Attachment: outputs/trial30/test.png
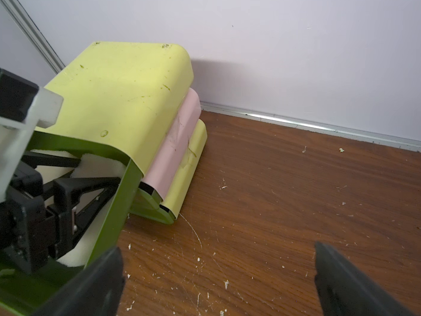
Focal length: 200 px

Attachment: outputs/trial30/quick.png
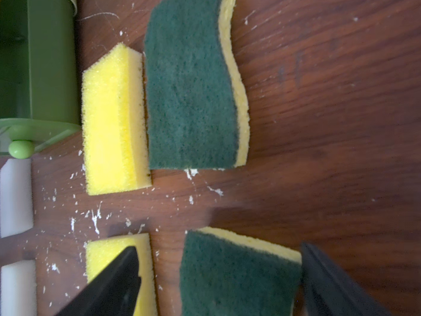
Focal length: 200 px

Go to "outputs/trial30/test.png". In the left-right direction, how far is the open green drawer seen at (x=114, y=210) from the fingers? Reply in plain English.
About 108 mm left, I think.
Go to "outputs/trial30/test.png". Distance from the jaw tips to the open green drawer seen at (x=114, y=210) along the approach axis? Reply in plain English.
About 104 mm, forward only.
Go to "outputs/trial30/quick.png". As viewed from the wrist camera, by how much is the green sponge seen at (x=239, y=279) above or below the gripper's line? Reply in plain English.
A correction of 12 mm down.
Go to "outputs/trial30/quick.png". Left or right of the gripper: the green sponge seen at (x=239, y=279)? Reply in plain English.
Easy: right.
